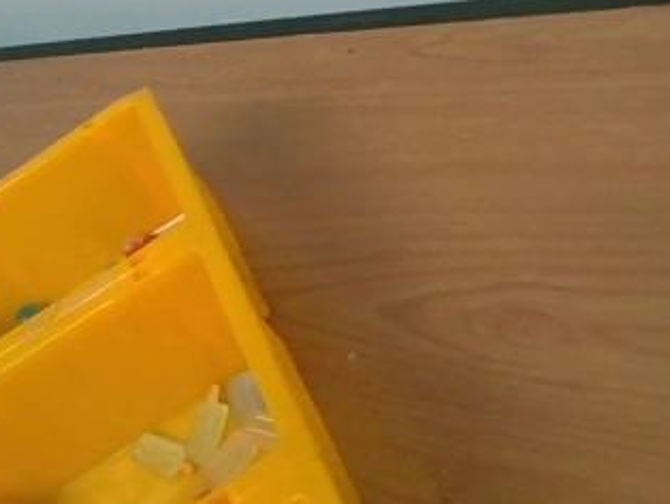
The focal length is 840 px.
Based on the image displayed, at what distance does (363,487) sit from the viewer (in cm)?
32.5

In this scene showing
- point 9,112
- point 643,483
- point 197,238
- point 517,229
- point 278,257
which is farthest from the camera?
point 9,112

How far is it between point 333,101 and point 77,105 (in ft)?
0.737

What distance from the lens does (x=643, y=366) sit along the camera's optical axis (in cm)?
30.6

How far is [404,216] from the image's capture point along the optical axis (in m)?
0.402

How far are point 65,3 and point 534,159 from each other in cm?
44.6

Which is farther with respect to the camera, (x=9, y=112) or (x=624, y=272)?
(x=9, y=112)

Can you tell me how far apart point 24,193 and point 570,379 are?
28.0cm

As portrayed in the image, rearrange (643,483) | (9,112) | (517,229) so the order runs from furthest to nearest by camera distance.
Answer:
(9,112) > (517,229) > (643,483)

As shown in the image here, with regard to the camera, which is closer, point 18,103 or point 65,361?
point 65,361

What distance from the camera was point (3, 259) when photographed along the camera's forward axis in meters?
0.442

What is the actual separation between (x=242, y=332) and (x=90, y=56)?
1.374 ft

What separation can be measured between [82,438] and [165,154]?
131 mm

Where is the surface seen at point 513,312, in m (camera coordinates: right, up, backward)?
(0.073, -0.025, -0.343)

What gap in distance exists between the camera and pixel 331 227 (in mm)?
418

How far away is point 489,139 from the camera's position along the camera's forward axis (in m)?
0.409

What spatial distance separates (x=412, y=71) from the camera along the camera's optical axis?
465mm

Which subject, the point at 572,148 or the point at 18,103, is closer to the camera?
the point at 572,148

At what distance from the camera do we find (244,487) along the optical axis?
0.831 feet

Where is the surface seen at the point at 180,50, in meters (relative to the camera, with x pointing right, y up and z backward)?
(-0.109, 0.142, -0.590)

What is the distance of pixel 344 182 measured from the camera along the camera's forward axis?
0.433 m

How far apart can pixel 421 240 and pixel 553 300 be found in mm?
73

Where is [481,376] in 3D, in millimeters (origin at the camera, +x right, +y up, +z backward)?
(58, -50, -332)
